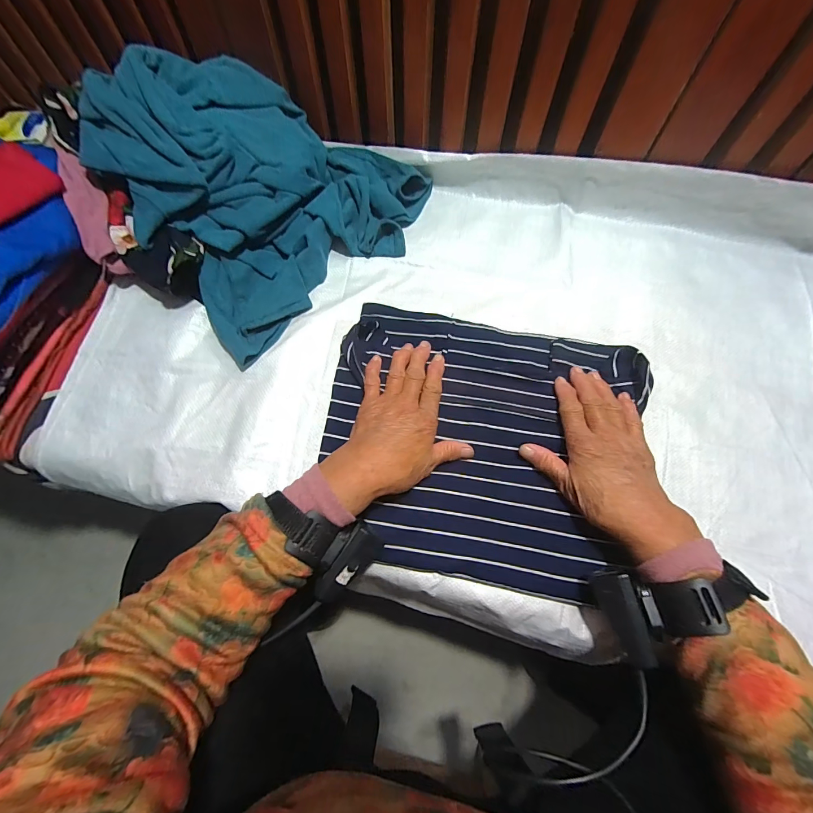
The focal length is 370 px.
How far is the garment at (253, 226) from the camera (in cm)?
42.6
